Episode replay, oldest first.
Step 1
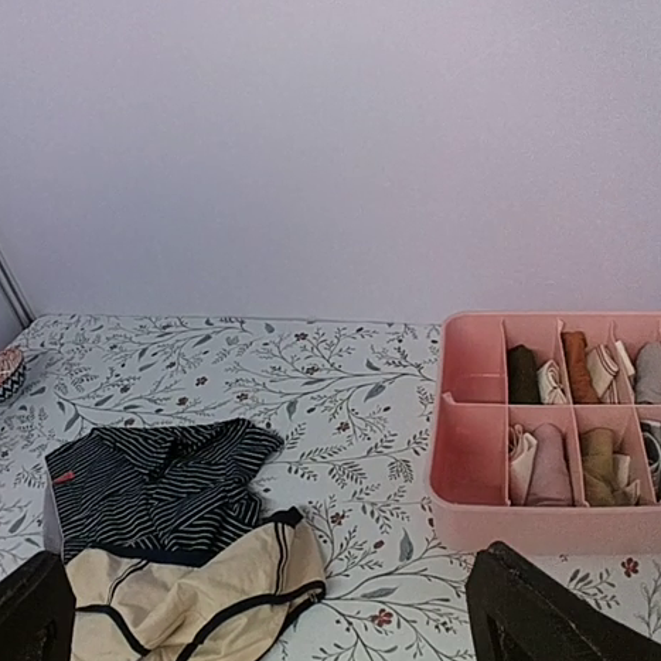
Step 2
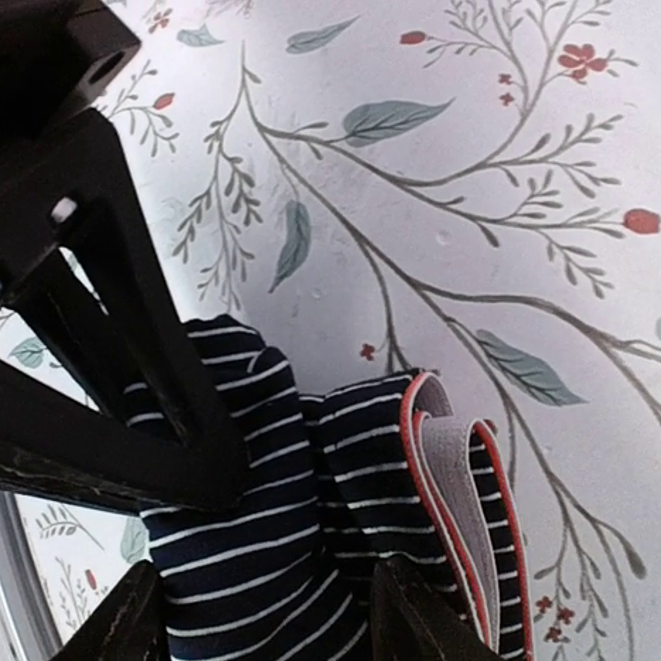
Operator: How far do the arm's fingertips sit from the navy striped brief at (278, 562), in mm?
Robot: My estimate: 10 mm.
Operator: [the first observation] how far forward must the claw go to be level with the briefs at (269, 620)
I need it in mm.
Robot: 134 mm more.
